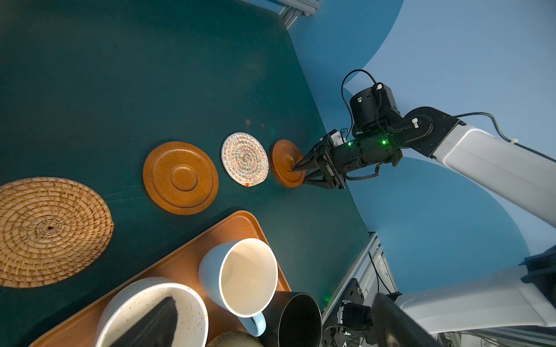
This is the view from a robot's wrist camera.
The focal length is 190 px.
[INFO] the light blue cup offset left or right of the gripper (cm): 5 to the left
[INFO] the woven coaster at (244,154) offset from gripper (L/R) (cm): 5 to the left
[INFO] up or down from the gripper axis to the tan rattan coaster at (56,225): down
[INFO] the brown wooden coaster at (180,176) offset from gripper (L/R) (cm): 14 to the left
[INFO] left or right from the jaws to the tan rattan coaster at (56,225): left
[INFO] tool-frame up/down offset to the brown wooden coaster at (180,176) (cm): 3 down
